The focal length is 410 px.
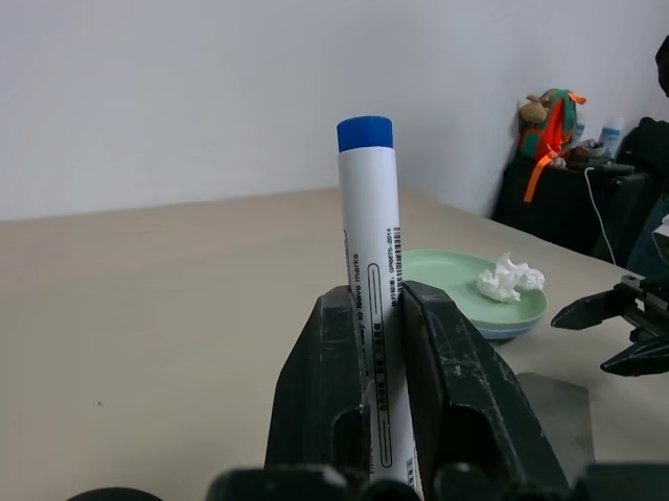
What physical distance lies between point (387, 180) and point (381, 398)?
49mm

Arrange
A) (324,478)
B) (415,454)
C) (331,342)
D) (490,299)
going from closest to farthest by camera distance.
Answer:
(324,478)
(331,342)
(415,454)
(490,299)

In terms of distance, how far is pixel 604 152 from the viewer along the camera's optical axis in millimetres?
1264

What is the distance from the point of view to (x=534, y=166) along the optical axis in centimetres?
125.4

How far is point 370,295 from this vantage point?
0.091 m

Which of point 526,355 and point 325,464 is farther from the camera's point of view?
point 526,355

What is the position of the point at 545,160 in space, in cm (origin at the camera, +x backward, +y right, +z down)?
(-123.5, 63.2, -28.0)

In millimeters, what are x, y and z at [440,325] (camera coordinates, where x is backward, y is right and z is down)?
(-73, 19, 13)

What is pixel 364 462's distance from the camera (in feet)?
0.201

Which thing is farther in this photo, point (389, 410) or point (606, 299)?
point (606, 299)

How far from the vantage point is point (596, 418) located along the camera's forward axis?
12.47 inches

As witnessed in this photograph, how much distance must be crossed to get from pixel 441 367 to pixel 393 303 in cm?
2.9

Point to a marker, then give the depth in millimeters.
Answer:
(368, 219), 91 millimeters

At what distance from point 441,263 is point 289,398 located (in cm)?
51.6

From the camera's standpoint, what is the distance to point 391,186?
92 millimetres

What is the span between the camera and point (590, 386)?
0.351 metres

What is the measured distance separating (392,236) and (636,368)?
31.0 centimetres

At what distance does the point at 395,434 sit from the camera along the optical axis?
0.308 feet
